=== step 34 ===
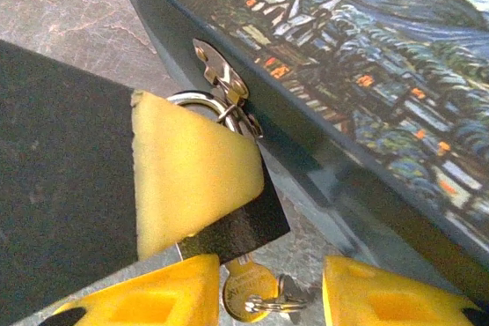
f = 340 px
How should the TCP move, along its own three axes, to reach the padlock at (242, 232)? 0.9 cm to the left, then 0.8 cm up, then 0.7 cm forward
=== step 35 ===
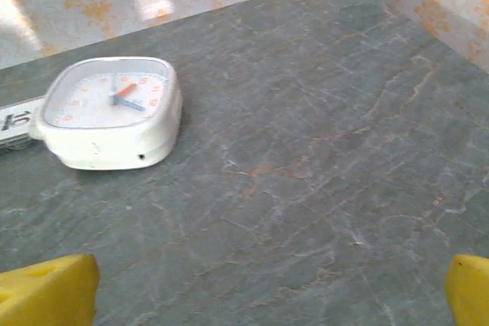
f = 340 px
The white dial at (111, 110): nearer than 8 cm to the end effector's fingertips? no
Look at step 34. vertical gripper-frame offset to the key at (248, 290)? 1.1 cm down
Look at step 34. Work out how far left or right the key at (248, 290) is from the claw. 0.7 cm to the left
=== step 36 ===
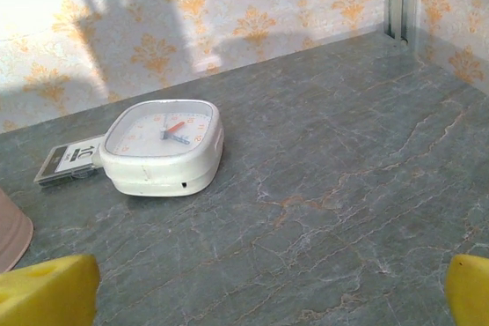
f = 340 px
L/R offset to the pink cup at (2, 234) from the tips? 19.3 cm to the left
